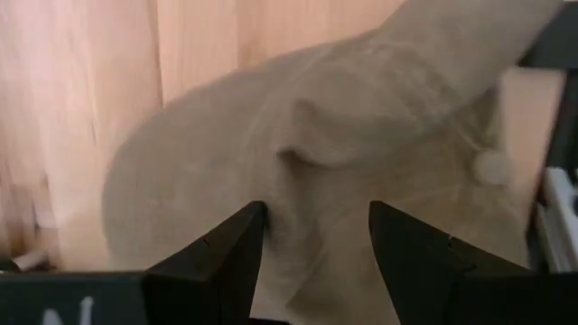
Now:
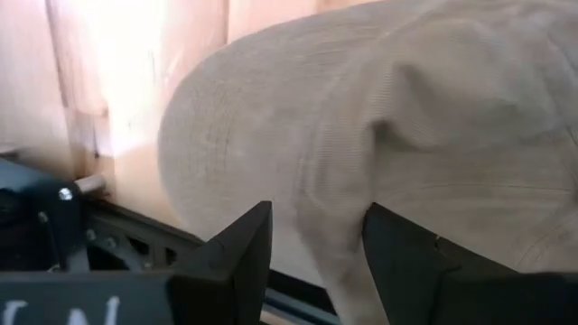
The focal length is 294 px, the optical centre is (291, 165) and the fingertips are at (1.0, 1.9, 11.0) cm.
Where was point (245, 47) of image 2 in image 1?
[176, 106]
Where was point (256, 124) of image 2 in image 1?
[196, 174]
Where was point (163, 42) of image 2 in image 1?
[100, 107]
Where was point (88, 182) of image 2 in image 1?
[29, 258]
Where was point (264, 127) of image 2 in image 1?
[203, 177]
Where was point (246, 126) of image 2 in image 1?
[186, 178]
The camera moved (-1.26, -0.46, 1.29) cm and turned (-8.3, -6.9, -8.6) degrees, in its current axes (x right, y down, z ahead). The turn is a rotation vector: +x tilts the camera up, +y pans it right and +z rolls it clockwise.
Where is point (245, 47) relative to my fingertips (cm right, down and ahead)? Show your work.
In image 1: (176, 106)
Lens distortion: small
Without the rotation = (176, 106) rotated by (8.3, 6.9, 8.6) degrees = (224, 49)
Shift in x = 224 - 245 = -21 px
Pixels from centre = 224 - 291 = -67 px
Depth = (focal length * move right - pixels from centre * move ahead) / shift = (294 * (-1.26) - (-67) * 1.29) / (-21) = (-370.44 - (-86.43)) / (-21) = -284.01 / (-21) = 13.5 cm
Right of the camera = (x - centre x) * depth / focal length = (245 - 291) * 13.5 / 294 = -2.1 cm
Down from the camera = (y - centre y) * depth / focal length = (47 - 165) * 13.5 / 294 = -5.4 cm
From the fingertips = (right, down, depth) - fingertips = (-2.1, -5.4, 13.5) - (1.0, 1.9, 11.0) = (-3.1, -7.3, 2.5) cm
Is that point where the fingertips would close? no
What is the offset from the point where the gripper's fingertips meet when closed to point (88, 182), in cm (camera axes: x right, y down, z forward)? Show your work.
In image 1: (29, 258)
Lens distortion: small
Without the rotation = (29, 258) rotated by (8.3, 6.9, 8.6) degrees = (85, 174)
Shift in y = 174 - 182 = -8 px, too small to triangulate
Depth ~ 21.9 cm
Right of the camera ~ -15.4 cm
Down from the camera ~ 1.3 cm
From the fingertips = (right, down, depth) - fingertips = (-15.4, 1.3, 21.9) - (1.0, 1.9, 11.0) = (-16.4, -0.6, 10.9) cm
Is that point where the fingertips would close? no
